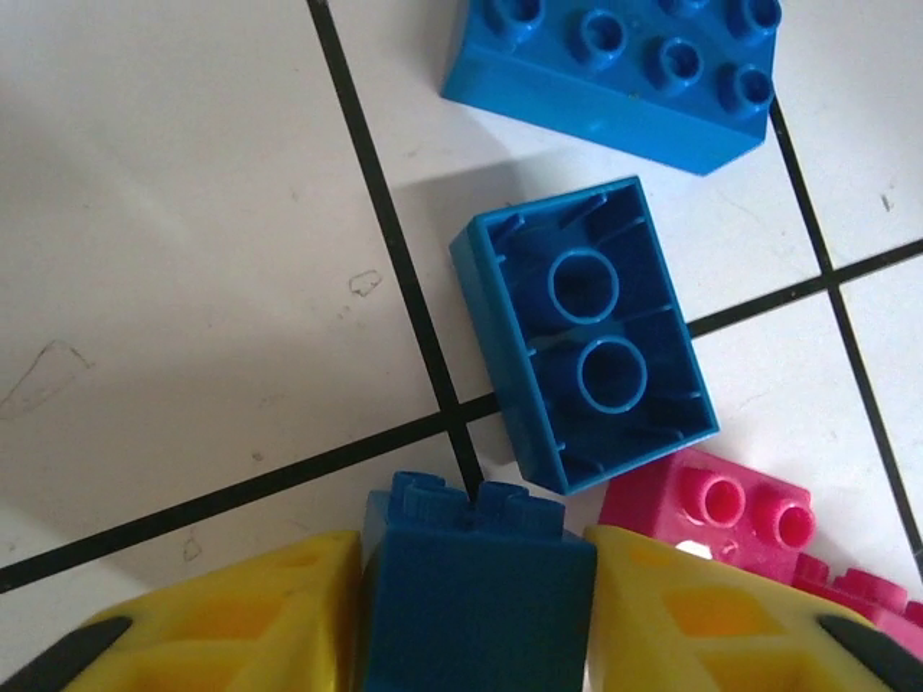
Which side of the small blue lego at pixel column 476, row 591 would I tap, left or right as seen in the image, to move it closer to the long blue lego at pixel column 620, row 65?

left

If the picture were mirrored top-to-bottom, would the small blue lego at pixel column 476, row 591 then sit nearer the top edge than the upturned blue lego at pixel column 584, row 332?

yes

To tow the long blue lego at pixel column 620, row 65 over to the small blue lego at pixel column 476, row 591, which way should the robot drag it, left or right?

left

